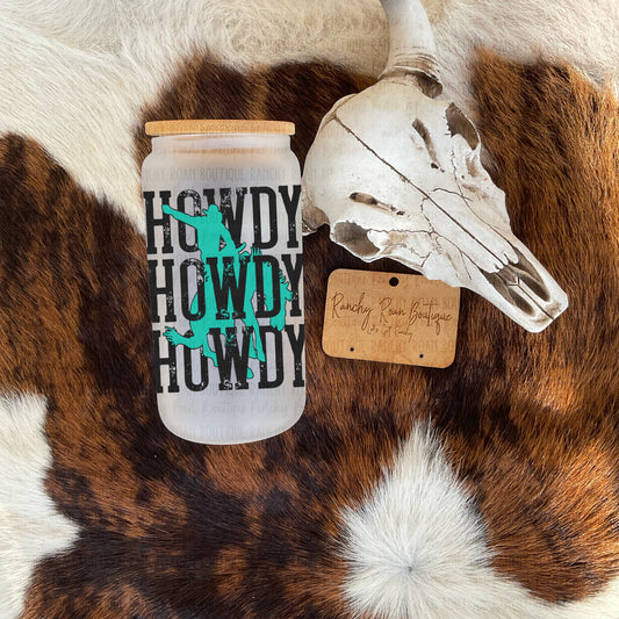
| the glass can-shaped cup span across | 7 cm |
| max dimension of the rectangular hang tag @ (x=390, y=318) | 7 cm |
| the bamboo lid length | 6 cm |
| length of the glass can-shaped cup | 15 cm |
